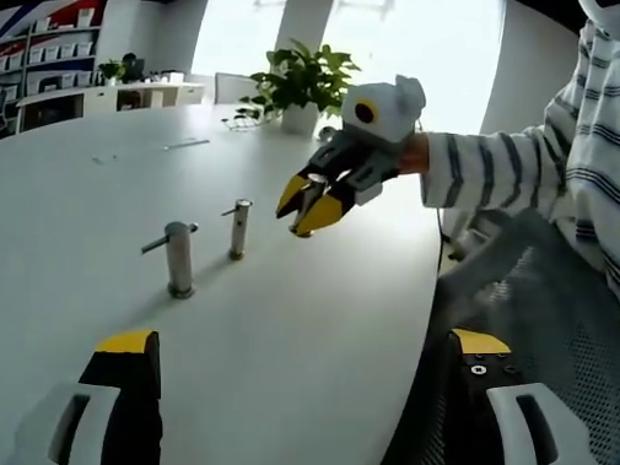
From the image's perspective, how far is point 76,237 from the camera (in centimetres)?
20.5

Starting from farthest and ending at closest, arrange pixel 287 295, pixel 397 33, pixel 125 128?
pixel 397 33, pixel 125 128, pixel 287 295

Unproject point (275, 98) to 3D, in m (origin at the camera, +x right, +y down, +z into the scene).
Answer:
(-0.115, -0.463, 0.811)

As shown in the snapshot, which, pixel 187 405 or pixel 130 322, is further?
pixel 130 322

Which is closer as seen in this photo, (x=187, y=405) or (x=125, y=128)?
(x=187, y=405)

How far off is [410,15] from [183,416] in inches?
115.86

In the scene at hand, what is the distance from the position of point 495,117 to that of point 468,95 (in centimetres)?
31.9

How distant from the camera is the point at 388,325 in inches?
9.25

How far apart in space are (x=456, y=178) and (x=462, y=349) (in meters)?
0.26

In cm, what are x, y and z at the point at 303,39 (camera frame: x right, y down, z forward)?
(-4.2, -211.8, 229.6)

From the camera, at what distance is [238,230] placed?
245mm

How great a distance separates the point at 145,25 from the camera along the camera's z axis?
10.133 ft

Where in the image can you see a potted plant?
[303,77]

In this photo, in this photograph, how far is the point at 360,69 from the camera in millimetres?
767

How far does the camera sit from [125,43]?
2990 mm

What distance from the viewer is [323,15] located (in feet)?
6.80

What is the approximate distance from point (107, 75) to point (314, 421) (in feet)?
11.51

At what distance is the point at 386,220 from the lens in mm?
443
